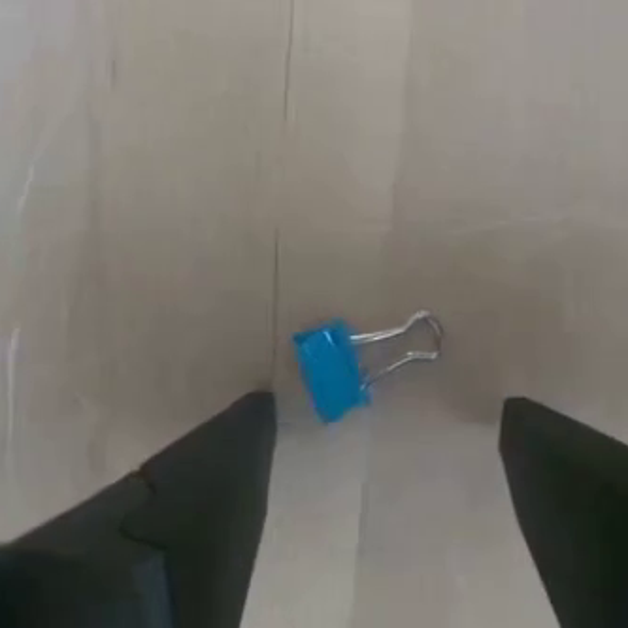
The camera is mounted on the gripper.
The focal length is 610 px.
Q1. In this picture, how far from the camera is the small blue binder clip near (338, 380)?
1) 0.047 meters
2) 0.101 meters
A1. 2

Q2. For the fingers to point straight at the small blue binder clip near (338, 380), how much horizontal and vertical travel is needed?
A2. Left by 0.008 meters, up by 0.014 meters.

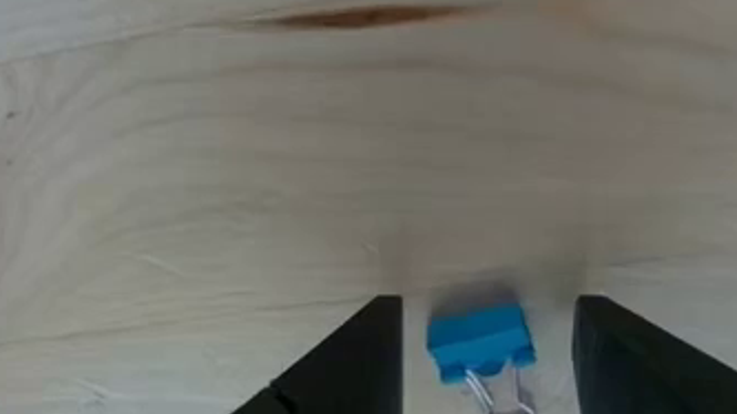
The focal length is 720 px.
Q3. In this picture, how far from the camera is the small blue binder clip near (476, 339)?
1) 0.112 meters
2) 0.033 meters
3) 0.061 meters
4) 0.018 meters
A3. 1

Q4. For the fingers to point straight at the small blue binder clip near (476, 339), how much horizontal and vertical travel is needed?
A4. Right by 0.002 meters, down by 0.004 meters.

